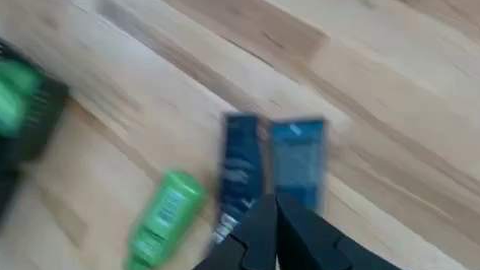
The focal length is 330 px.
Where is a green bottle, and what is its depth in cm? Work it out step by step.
Location: (175, 205)
Edge pixels: (144, 216), (180, 237)
Size in pixels = sqrt((180 - 144)**2 + (237 - 216)**2) = 42 px
Real size ~ 3.5 cm
Distance from the camera = focal length * real size / size in pixels = 330 * 3.5 / 42 = 27.5 cm
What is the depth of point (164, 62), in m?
0.308
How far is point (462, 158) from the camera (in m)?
0.223
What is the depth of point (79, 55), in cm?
34.6
